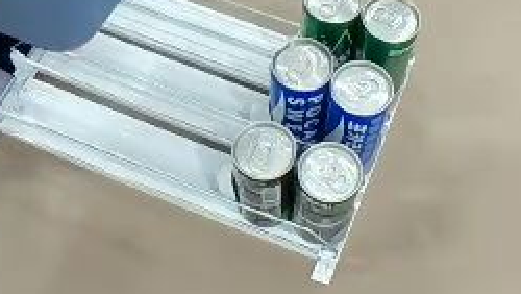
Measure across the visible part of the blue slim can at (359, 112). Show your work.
Real size ~ 5.0 cm
Opposite edges: (328, 105), (386, 119)
Size in the image = sqrt((386 - 328)**2 + (119 - 105)**2) = 60 px
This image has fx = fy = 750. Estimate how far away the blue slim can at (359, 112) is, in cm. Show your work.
Depth = focal length * real size / size in the image = 750 * 5.0 / 60 = 62.5 cm
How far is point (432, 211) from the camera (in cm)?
71.8
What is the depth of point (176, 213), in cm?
69.0
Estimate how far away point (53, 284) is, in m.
0.648
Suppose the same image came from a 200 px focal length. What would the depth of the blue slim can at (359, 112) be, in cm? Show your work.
Depth = focal length * real size / size in the image = 200 * 5.0 / 60 = 16.7 cm
